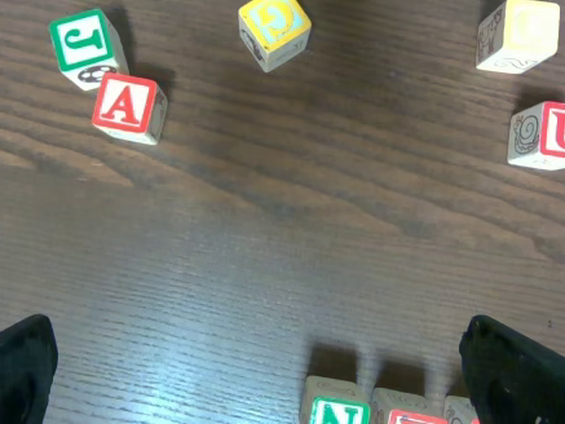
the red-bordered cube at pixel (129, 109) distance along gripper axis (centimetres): 14.8
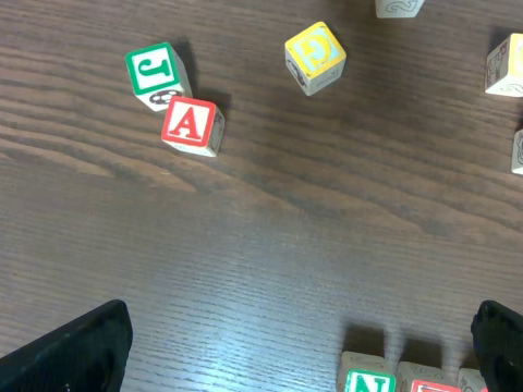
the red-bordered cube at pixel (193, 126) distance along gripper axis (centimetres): 14.8
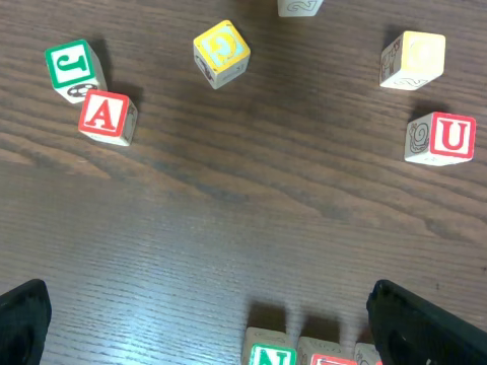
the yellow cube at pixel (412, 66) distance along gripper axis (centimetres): 16.9
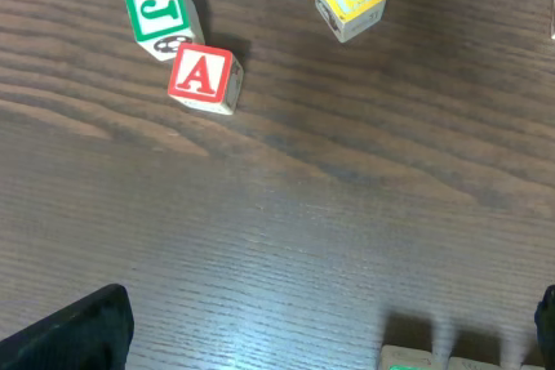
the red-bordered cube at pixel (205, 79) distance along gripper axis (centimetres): 14.8
